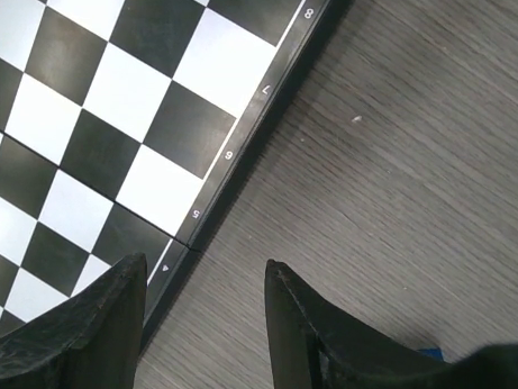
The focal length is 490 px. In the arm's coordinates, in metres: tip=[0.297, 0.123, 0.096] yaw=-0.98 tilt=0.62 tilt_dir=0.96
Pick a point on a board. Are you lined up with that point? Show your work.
Board: pixel (11, 100)
Where the gripper would land if lowered vertically: (251, 196)
Gap right in the picture ≈ -0.111 m
Gap up in the picture ≈ 0.043 m
Picture right, in the arm's axes = (cos(yaw), sin(yaw)) = (cos(-0.98), sin(-0.98)) = (0.557, -0.830)
Picture up, in the arm's axes = (-sin(yaw), cos(yaw)) = (0.830, 0.557)
Move = gap right × picture right + gap up × picture up = -0.111 × (0.557, -0.830) + 0.043 × (0.830, 0.557) = (-0.026, 0.116) m
New position = tip + move = (0.297, 0.123) + (-0.026, 0.116) = (0.271, 0.239) m
Distance to move = √((-0.026)² + 0.116²) = 0.119 m
Lined up (within 0.02 m)? 0.119 ≥ 0.02, so no
